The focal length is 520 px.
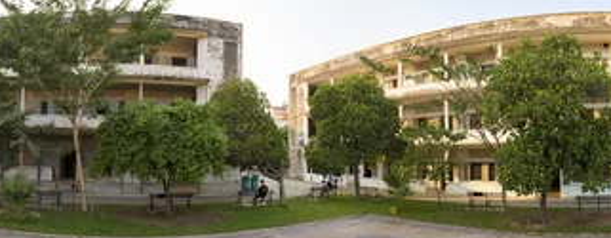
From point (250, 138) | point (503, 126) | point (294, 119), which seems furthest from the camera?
point (294, 119)

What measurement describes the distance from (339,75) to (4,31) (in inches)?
974

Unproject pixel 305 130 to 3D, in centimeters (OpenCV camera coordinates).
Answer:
(4, 100, 4340)

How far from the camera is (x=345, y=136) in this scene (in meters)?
24.0

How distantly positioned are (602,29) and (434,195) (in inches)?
477

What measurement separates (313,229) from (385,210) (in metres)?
4.69

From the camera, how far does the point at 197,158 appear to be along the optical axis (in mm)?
17299

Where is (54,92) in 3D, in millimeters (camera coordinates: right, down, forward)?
(-13097, -1356, 27505)

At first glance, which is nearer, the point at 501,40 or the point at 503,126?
the point at 503,126

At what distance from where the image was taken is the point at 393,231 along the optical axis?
1674cm

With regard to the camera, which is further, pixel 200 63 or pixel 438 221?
pixel 200 63

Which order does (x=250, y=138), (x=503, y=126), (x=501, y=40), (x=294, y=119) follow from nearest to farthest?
1. (x=503, y=126)
2. (x=250, y=138)
3. (x=501, y=40)
4. (x=294, y=119)

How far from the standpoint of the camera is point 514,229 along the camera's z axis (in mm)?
16307

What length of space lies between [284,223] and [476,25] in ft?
55.2

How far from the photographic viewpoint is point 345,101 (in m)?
24.5

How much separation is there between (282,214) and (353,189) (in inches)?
505

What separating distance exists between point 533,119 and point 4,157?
66.4 ft

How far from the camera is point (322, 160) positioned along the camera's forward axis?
77.8 ft

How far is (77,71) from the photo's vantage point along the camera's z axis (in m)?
19.2

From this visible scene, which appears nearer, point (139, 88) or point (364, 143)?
point (364, 143)

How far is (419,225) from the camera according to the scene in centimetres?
1763

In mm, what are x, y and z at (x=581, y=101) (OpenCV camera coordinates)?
(8382, -511, 15429)

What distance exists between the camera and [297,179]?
146ft
